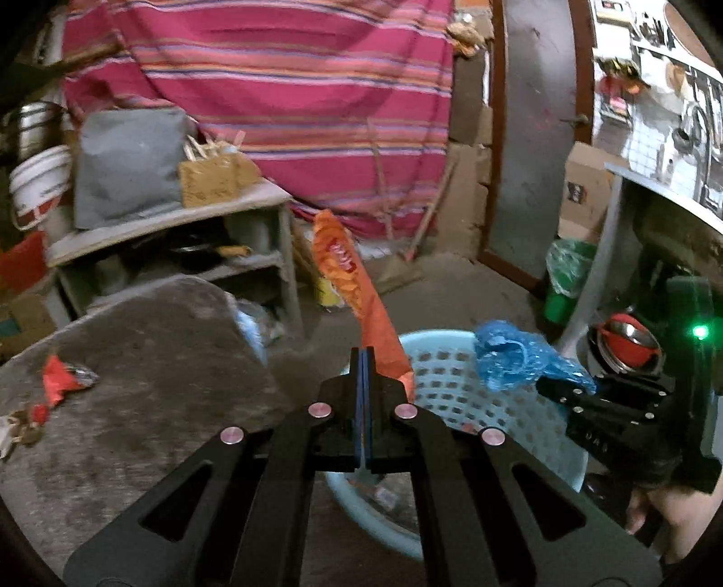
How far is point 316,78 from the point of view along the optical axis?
906 mm

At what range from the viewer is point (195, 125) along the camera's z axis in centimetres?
75.7

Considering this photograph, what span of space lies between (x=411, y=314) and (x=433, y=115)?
1049mm

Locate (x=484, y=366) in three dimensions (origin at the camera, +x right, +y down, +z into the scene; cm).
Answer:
(9.6, 6.2, 19.9)

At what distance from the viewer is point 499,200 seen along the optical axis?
1.394 m

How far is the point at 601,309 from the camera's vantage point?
0.946 m

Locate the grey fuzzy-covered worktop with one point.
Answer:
(149, 361)

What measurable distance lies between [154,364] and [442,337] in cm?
33.9

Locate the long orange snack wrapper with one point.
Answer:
[348,275]

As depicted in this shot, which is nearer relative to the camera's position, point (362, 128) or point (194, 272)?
point (194, 272)

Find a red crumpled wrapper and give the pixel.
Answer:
[56, 382]

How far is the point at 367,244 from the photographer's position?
142.4cm

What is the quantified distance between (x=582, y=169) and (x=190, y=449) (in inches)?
58.60

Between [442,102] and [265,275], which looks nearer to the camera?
[265,275]

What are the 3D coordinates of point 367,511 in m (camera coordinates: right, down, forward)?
(0.003, 0.148, 0.141)

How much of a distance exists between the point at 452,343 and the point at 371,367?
231 mm

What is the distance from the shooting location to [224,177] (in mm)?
643

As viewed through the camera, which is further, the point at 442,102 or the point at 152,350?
the point at 442,102

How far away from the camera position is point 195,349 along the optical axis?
10.85 inches

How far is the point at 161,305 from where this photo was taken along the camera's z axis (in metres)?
0.340

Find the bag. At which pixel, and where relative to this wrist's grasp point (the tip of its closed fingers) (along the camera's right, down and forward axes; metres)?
(515, 356), offset (0.115, 0.016, 0.050)
